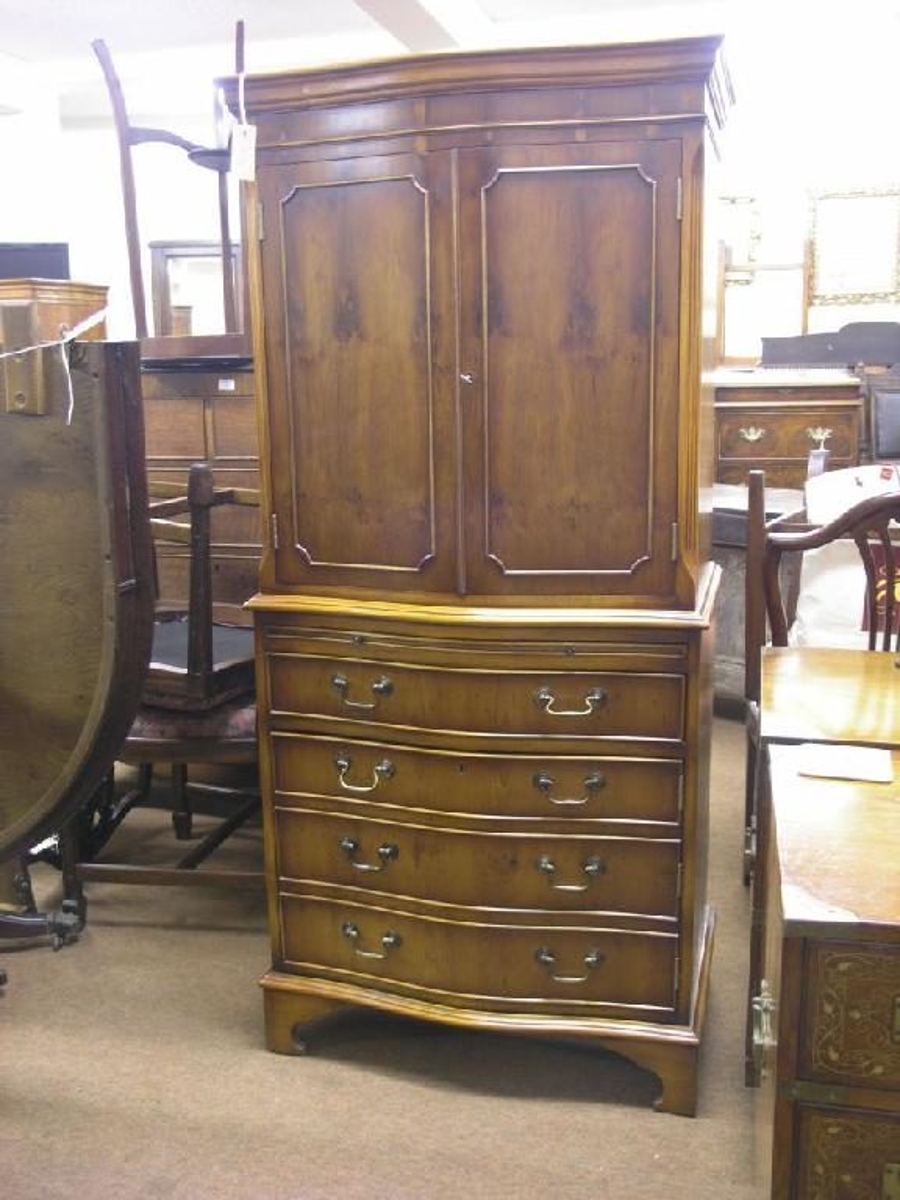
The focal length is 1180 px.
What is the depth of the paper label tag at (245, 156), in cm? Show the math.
Edge pixels: (244, 123), (242, 182)
Physical size: about 9.9 cm
Size in the image = sqrt((244 - 242)^2 + (182 - 123)^2) = 59 px
Depth = focal length * physical size / size in the image = 1180 * 9.9 / 59 = 198.0 cm
